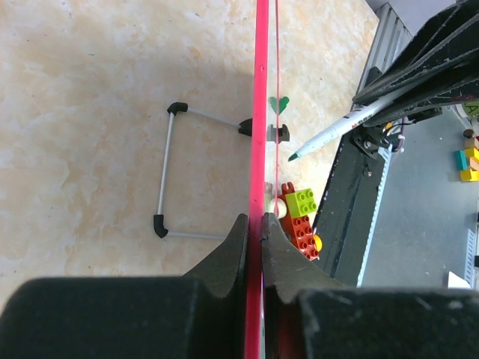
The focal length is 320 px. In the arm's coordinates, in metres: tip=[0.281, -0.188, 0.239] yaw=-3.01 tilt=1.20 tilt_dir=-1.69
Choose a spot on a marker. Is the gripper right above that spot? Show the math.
Marker: at (358, 116)
Going straight down, the gripper lands at: (135, 244)
Gap right in the picture ≈ 0.076 m
Gap up in the picture ≈ 0.074 m
Picture right, in the arm's axes = (cos(yaw), sin(yaw)) = (cos(-3.01), sin(-3.01)) = (-0.991, -0.131)
Picture up, in the arm's axes = (-sin(yaw), cos(yaw)) = (0.131, -0.991)
Move = gap right · picture right + gap up · picture up = 0.076 · (-0.991, -0.131) + 0.074 · (0.131, -0.991) = (-0.066, -0.083) m
Target = tip + move = (0.281, -0.188) + (-0.066, -0.083) = (0.215, -0.271) m
Distance to move = √((-0.066)² + (-0.083)²) = 0.106 m
Lined up (within 0.02 m)? 0.106 ≥ 0.02, so no
